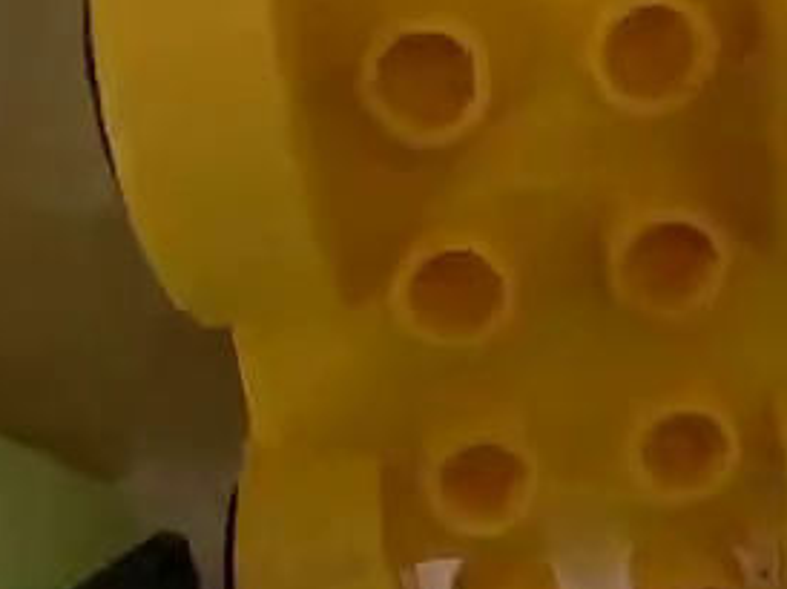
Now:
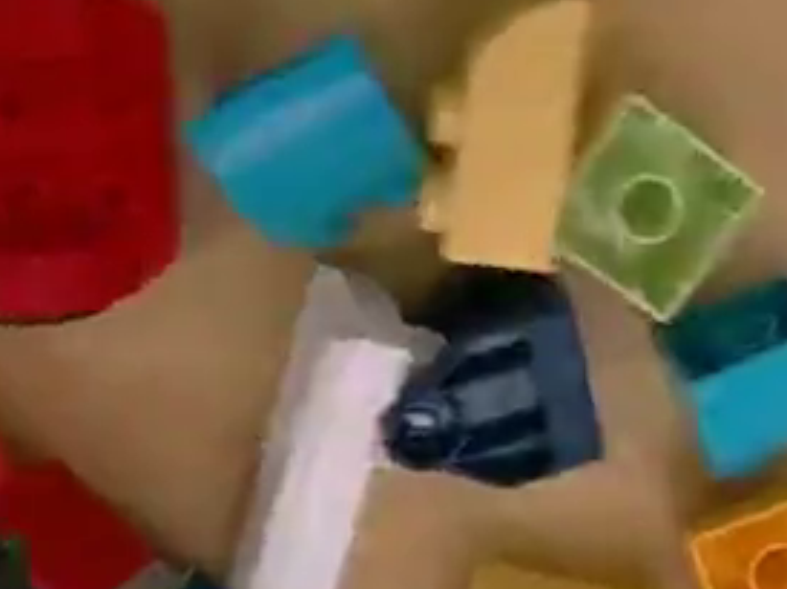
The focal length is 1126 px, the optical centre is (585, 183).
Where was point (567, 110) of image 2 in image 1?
out of view
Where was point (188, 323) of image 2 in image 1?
out of view
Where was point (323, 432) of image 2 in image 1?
out of view
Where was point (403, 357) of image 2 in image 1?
out of view
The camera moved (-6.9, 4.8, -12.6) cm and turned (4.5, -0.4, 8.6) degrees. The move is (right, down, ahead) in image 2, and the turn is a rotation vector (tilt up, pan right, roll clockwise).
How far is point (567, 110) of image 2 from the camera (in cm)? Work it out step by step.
Same point in image 1: out of view, so can't triangulate
Depth by eye ~ 19.6 cm
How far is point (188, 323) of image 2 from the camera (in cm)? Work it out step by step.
Same point in image 1: out of view, so can't triangulate
Depth by eye ~ 22.5 cm
